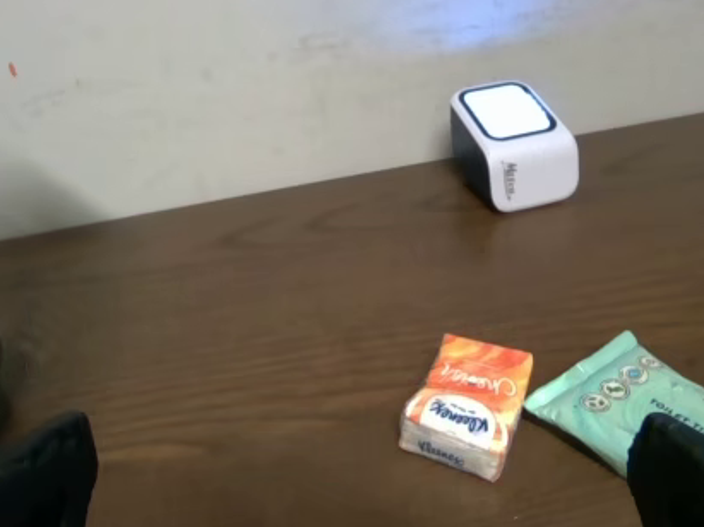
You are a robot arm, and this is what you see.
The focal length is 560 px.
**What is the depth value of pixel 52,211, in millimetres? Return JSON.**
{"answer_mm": 603}

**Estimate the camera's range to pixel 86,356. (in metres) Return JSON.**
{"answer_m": 0.417}

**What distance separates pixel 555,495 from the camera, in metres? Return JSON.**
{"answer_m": 0.276}

